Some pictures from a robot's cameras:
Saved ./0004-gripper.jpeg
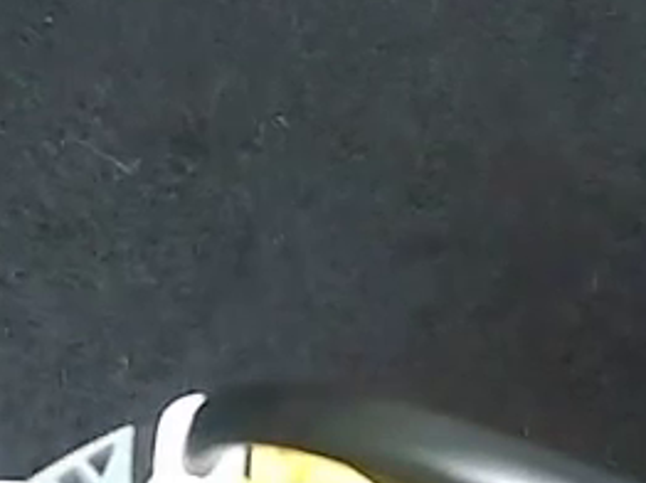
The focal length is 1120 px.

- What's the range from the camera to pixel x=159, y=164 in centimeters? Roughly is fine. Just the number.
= 20
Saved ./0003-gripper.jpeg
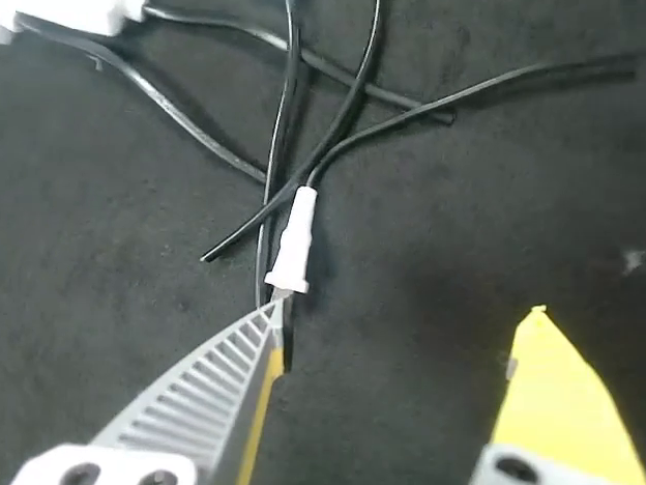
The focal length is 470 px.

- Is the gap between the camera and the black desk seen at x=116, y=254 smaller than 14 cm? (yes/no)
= No
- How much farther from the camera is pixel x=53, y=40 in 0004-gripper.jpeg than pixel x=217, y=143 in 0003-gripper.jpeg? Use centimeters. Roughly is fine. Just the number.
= 3
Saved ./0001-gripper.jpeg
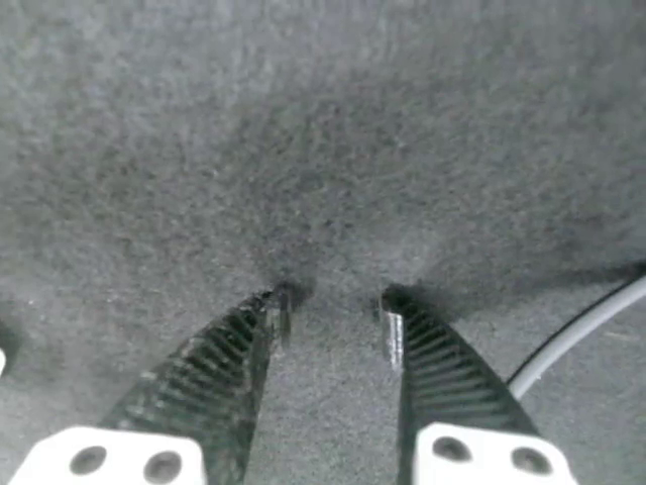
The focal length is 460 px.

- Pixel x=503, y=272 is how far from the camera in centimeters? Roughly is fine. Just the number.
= 14
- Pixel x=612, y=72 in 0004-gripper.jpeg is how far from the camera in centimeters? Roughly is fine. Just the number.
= 24
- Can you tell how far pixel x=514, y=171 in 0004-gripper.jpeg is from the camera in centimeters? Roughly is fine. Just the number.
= 22
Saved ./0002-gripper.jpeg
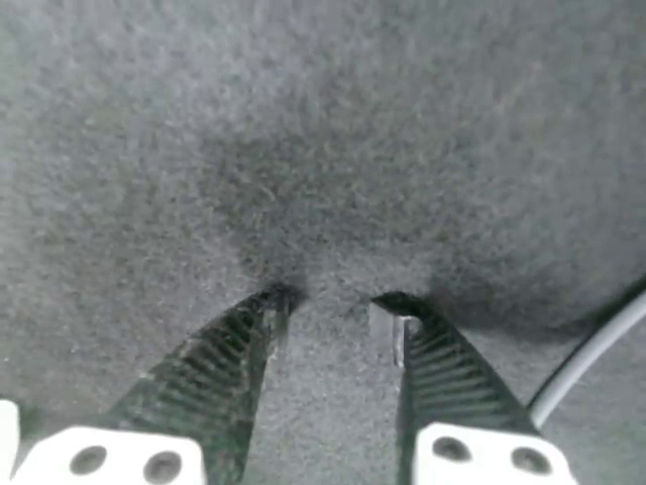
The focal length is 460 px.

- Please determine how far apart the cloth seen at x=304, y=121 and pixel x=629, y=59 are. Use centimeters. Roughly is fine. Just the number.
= 8
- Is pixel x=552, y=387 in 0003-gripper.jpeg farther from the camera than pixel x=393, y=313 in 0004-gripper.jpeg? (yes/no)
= No
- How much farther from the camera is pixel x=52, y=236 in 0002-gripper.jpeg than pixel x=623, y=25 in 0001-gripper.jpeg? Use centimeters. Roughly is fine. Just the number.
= 4
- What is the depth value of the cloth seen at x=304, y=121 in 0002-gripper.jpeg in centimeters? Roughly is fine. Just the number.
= 12
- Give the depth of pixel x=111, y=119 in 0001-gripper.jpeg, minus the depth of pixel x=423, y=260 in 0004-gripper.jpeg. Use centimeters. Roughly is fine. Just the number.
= -9
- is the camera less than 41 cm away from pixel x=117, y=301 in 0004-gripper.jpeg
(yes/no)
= Yes
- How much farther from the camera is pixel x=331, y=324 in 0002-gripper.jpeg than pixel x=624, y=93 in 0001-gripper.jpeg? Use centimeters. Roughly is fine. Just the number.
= 5
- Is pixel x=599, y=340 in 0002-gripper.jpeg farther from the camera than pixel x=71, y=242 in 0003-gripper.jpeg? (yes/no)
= No
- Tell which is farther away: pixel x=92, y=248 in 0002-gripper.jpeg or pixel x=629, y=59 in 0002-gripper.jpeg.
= pixel x=92, y=248 in 0002-gripper.jpeg
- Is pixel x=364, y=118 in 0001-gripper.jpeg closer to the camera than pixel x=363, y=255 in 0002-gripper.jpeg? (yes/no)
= Yes
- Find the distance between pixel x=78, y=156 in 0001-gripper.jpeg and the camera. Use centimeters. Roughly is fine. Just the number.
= 12
